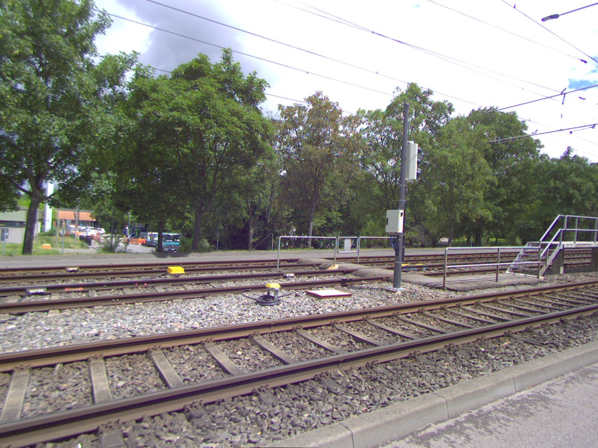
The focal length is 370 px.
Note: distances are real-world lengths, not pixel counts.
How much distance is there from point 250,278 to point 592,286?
9.30 metres

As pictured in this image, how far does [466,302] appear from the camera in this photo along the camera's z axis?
7669 mm

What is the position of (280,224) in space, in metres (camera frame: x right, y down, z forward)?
(-2.24, 0.13, 44.61)

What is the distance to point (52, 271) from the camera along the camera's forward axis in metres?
8.40

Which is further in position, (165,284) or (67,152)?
(67,152)

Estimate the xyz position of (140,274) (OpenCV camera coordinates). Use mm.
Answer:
(-4124, 1258, 9359)

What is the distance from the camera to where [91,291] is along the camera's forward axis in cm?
716

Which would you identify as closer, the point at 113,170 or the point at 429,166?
the point at 113,170

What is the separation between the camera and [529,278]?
1081 centimetres

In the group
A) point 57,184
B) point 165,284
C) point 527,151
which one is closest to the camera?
point 165,284

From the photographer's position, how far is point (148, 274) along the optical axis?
9576 millimetres

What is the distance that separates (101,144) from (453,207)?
24.4 metres

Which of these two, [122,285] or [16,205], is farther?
[16,205]

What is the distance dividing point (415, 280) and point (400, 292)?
4.58ft

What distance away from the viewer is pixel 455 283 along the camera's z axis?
901cm

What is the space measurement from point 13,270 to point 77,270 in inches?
57.7

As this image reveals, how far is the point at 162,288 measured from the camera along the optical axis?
7.75 metres

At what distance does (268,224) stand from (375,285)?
26.4 m

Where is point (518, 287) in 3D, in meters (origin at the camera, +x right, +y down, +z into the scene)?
(5.14, 1.44, 8.91)

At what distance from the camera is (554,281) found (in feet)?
32.2

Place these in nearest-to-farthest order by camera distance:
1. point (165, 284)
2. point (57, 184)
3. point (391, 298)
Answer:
point (391, 298) < point (165, 284) < point (57, 184)

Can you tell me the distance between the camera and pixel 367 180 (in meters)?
22.6

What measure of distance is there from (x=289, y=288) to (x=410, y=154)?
413 cm
